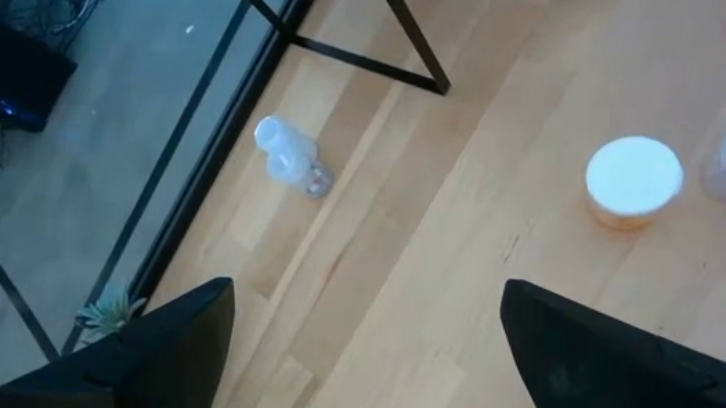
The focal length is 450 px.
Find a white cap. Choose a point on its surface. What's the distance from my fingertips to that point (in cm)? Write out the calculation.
Where the fingertips would meet: pixel (367, 307), depth ≈ 11.0 cm
White cap: pixel (634, 183), depth ≈ 24.9 cm
Forward = object depth − fingertip depth = 24.9 − 11.0 = 13.9 cm
Right of the fingertips ≈ 16.2 cm
Down from the fingertips ≈ -4.5 cm
Distance = √(forward² + right² + down²) = √(13.9² + 16.2² + (-4.5)²) = 21.8 cm
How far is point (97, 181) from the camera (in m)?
2.169
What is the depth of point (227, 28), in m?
1.908
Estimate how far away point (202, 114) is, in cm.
186.5
